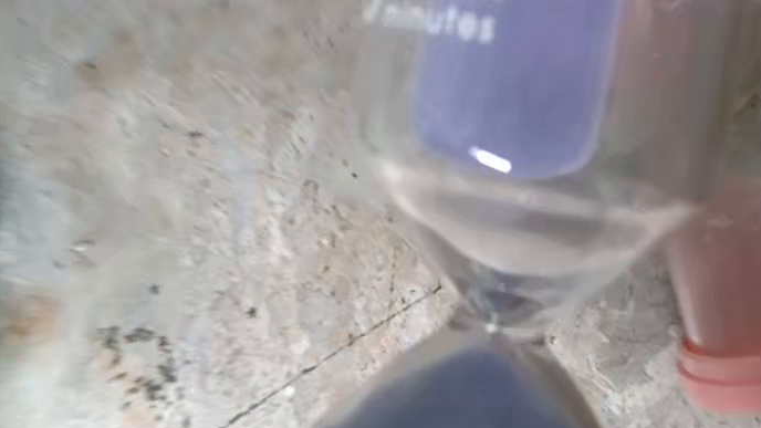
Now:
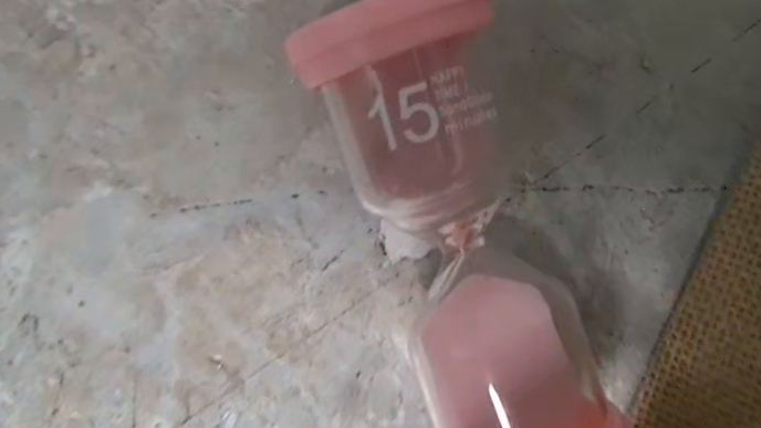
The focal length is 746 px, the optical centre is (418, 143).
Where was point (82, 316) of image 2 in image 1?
[354, 186]
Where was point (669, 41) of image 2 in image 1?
out of view
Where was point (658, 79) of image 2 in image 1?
out of view
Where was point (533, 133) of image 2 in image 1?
out of view
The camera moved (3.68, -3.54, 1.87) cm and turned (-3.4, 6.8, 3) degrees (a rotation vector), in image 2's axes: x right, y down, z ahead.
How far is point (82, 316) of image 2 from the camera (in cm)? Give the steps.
Match in image 1: (354, 186)
Lens distortion: small, but non-square pixels can throw off triangulation
Depth ≈ 16.5 cm
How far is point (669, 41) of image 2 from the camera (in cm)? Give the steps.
Match in image 1: out of view, so can't triangulate
Depth ≈ 18.6 cm
